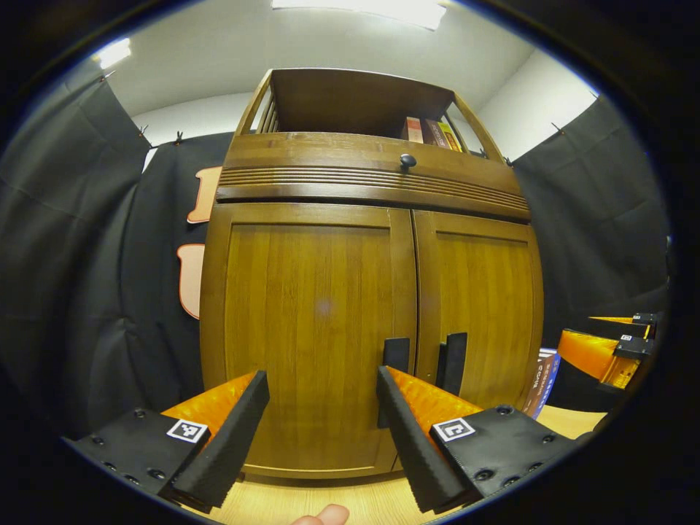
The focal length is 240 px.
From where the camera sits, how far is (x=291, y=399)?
0.760 feet

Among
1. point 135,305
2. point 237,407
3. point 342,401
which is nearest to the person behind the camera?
point 237,407

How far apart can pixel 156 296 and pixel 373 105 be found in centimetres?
110.9

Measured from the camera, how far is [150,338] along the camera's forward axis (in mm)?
599

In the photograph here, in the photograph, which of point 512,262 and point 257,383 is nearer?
point 257,383

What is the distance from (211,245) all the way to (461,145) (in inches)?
27.22

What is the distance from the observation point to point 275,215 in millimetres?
273

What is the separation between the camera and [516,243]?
1.091 feet

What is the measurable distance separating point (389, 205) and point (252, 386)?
29.3 cm

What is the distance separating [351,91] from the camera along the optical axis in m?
0.546

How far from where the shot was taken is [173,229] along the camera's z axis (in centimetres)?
71.5

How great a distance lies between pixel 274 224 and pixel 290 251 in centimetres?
4.5

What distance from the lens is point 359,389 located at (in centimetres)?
24.9

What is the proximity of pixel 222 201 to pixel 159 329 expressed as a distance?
30.46 inches

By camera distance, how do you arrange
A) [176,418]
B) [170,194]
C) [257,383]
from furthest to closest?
1. [170,194]
2. [257,383]
3. [176,418]

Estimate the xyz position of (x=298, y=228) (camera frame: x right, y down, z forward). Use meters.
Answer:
(-0.062, -0.047, 0.277)

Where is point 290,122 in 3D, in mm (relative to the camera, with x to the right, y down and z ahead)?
(-192, -574, 675)

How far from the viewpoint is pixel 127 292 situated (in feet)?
1.817

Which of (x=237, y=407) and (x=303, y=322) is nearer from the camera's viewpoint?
(x=237, y=407)

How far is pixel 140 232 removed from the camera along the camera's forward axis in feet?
2.051

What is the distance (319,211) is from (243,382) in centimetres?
23.5

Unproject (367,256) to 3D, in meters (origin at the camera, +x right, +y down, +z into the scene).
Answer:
(0.022, -0.009, 0.286)

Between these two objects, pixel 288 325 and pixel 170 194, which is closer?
pixel 288 325
